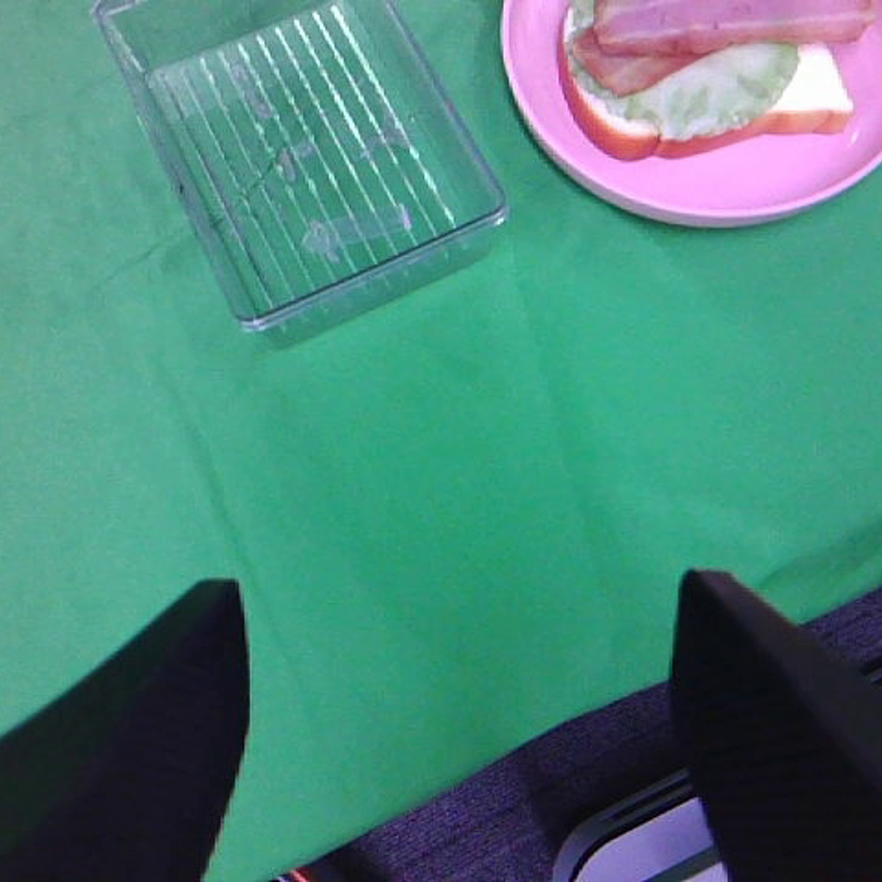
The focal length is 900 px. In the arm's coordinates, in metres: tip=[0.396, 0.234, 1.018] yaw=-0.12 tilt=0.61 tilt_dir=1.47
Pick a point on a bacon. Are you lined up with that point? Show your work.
Bacon: at (625, 74)
Where the gripper would land, going straight down: (447, 634)
Offset right in the image ≈ 0.084 m
Offset up in the image ≈ 0.267 m
Image right, in the arm's axes = (cos(yaw), sin(yaw)) = (cos(-0.12), sin(-0.12)) = (0.993, -0.120)
Image up, in the arm's axes = (-sin(yaw), cos(yaw)) = (0.120, 0.993)
Move = offset right × image right + offset up × image up = 0.084 × (0.993, -0.120) + 0.267 × (0.120, 0.993) = (0.115, 0.255) m
Target = tip + move = (0.396, 0.234) + (0.115, 0.255) = (0.511, 0.489) m
Distance to move = √(0.115² + 0.255²) = 0.280 m
Lined up (within 0.02 m)? 0.280 ≥ 0.02, so no
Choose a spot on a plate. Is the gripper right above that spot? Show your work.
Plate: at (763, 179)
Where the gripper would land, going straight down: (447, 634)
Offset right in the image ≈ 0.155 m
Offset up in the image ≈ 0.223 m
Image right, in the arm's axes = (cos(yaw), sin(yaw)) = (cos(-0.12), sin(-0.12)) = (0.993, -0.120)
Image up, in the arm's axes = (-sin(yaw), cos(yaw)) = (0.120, 0.993)
Move = offset right × image right + offset up × image up = 0.155 × (0.993, -0.120) + 0.223 × (0.120, 0.993) = (0.181, 0.203) m
Target = tip + move = (0.396, 0.234) + (0.181, 0.203) = (0.577, 0.437) m
Distance to move = √(0.181² + 0.203²) = 0.272 m
Lined up (within 0.02 m)? 0.272 ≥ 0.02, so no
